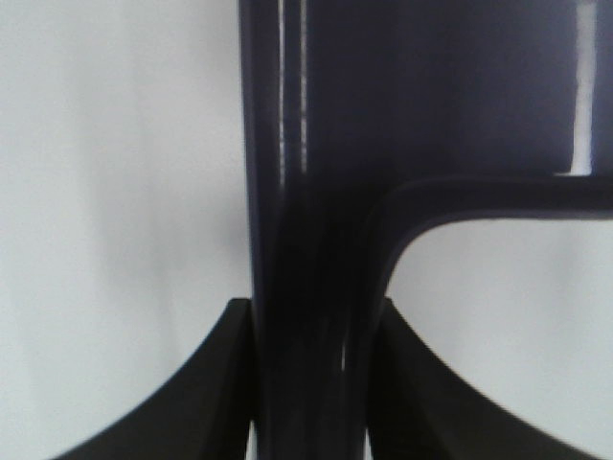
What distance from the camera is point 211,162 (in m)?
0.171

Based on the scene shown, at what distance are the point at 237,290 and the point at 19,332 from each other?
0.085 metres

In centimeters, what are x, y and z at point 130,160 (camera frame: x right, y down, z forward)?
(-6.2, -1.7, 17.0)

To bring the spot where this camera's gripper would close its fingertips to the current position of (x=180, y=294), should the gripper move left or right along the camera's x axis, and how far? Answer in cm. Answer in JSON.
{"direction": "left", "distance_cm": 4.8}

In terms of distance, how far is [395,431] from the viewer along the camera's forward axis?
0.084 m

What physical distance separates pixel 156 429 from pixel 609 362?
0.652 feet

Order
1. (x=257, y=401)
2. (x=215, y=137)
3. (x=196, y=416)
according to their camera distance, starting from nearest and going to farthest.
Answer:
(x=196, y=416) < (x=257, y=401) < (x=215, y=137)

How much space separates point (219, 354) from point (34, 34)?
13.5 centimetres

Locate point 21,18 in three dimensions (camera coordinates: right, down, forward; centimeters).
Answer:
(-9.5, -6.4, 16.0)

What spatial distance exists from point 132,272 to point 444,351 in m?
0.127

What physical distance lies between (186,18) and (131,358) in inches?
5.11

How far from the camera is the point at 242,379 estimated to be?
94 millimetres

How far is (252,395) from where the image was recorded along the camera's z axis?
107 mm

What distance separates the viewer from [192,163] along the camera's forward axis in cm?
17.0

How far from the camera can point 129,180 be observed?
6.77 inches

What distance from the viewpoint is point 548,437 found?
0.065 metres

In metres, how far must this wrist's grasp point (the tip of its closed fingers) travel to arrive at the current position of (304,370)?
0.020

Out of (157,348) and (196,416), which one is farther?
(157,348)

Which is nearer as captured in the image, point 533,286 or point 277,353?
point 277,353

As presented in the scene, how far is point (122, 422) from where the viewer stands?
7.0cm

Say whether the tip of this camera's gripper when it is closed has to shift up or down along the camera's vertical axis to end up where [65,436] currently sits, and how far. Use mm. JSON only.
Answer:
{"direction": "down", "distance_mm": 61}

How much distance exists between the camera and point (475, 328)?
0.623 ft

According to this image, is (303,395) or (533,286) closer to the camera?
(303,395)

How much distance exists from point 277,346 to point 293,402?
1.7 centimetres

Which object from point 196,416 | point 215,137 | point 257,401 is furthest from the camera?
point 215,137

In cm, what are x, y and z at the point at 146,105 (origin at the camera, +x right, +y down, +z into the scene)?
(-5.5, -3.6, 16.5)

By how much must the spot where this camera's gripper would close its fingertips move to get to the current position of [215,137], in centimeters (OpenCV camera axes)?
(-3.2, -5.7, 4.8)
